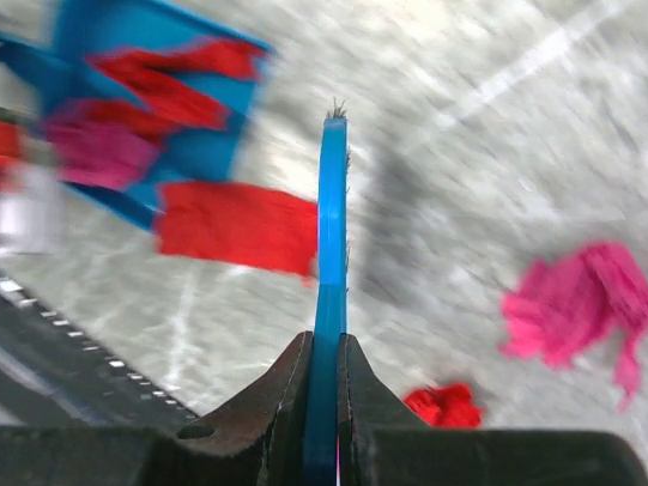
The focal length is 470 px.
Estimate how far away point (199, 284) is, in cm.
30.2
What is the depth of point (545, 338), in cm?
23.7
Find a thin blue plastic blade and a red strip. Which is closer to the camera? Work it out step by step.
Thin blue plastic blade: pixel (335, 164), depth ≈ 16.0 cm
Red strip: pixel (242, 224), depth ≈ 27.8 cm
Comparison: 16.0 < 27.8
Answer: thin blue plastic blade
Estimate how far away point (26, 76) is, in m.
0.263
